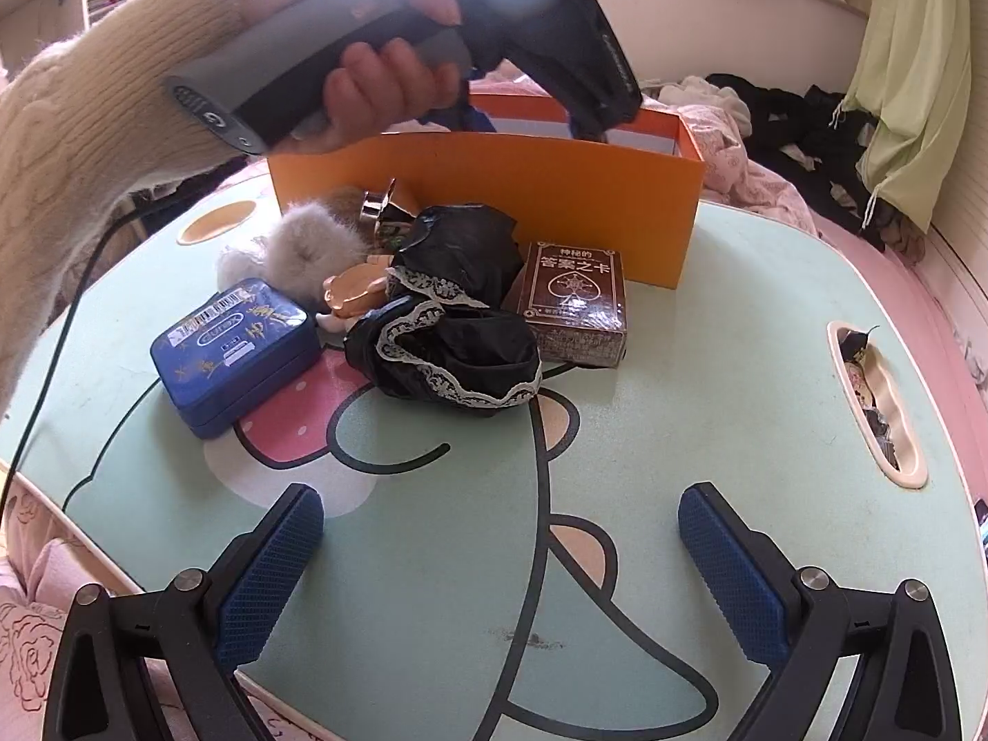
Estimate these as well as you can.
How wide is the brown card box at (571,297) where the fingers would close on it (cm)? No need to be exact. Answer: 4 cm
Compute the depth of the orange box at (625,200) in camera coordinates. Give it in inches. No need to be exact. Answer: 7 in
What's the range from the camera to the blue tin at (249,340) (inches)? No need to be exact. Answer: 6 in
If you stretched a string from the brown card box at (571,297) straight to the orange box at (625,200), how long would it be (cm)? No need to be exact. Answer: 6 cm
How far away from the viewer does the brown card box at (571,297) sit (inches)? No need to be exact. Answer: 7 in
